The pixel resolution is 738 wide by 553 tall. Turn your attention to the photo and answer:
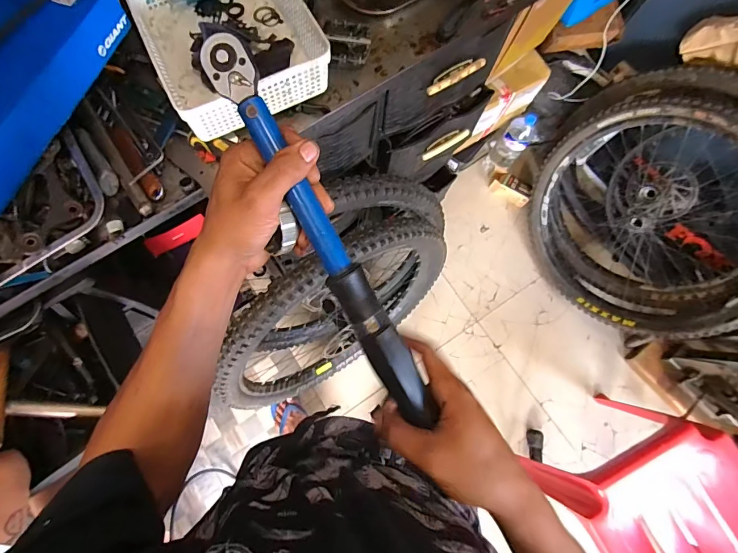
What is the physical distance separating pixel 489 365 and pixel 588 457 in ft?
1.249

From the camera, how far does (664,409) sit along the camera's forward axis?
139.8 cm

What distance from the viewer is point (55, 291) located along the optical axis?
25.24 inches

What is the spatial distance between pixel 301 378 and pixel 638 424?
1052 millimetres

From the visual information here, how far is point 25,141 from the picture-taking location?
0.457 meters

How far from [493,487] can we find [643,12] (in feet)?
4.461

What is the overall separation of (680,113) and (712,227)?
0.383 m

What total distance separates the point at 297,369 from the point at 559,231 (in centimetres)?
100.4

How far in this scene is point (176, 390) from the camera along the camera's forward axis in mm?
333

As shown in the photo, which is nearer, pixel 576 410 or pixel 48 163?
pixel 48 163

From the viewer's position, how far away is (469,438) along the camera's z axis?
1.075 ft

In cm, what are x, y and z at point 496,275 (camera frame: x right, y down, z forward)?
(44.3, -1.1, 149.8)

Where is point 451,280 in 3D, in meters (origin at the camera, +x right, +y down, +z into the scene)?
(0.286, 0.008, 1.497)

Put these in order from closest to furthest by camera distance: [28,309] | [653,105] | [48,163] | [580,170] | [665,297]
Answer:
[48,163] → [28,309] → [653,105] → [665,297] → [580,170]

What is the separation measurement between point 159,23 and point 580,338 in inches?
58.50

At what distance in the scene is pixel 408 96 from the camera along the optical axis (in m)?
0.808

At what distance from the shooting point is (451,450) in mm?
325

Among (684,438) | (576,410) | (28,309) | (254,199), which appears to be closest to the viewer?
(254,199)

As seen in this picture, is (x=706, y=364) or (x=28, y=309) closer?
(x=28, y=309)

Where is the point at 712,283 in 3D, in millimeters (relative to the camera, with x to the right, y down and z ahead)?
(909, 13, 1180)

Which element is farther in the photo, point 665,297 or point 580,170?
point 580,170

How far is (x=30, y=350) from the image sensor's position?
0.749 meters

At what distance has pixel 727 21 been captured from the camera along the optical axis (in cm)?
100.3
